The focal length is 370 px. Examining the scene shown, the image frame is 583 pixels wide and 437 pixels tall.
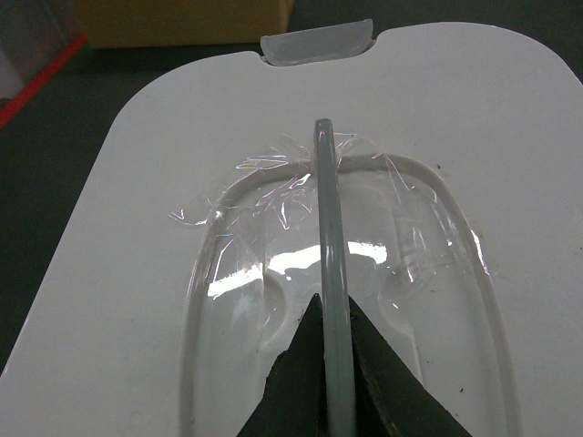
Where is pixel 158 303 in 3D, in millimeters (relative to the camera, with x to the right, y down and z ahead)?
(-50, 27, 128)

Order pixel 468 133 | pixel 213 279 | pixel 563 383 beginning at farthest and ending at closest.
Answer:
pixel 468 133 → pixel 213 279 → pixel 563 383

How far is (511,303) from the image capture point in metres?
0.11

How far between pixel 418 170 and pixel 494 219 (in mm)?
33

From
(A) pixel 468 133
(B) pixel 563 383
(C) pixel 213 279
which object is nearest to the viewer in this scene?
(B) pixel 563 383

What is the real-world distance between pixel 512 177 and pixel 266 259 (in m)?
0.10

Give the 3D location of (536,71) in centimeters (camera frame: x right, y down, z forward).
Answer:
(11.1, -7.3, 17.2)

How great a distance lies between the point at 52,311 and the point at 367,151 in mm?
136

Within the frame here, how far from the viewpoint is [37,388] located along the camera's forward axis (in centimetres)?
11.8

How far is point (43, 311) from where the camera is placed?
134 millimetres

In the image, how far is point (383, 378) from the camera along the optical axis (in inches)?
2.59

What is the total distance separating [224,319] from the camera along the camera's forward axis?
122 millimetres

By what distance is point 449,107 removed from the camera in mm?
164

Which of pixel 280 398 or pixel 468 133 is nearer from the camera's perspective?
pixel 280 398

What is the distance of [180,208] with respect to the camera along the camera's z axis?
0.495ft

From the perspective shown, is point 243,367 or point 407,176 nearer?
point 243,367

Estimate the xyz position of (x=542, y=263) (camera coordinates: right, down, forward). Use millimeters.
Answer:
(78, 12, 118)

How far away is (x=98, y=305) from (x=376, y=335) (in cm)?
10.4

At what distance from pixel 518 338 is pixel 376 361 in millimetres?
62

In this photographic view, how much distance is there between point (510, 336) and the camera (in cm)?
10.7

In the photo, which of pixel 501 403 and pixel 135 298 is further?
pixel 135 298

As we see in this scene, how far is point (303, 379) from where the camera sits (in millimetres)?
67

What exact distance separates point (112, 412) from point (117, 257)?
5.7 centimetres
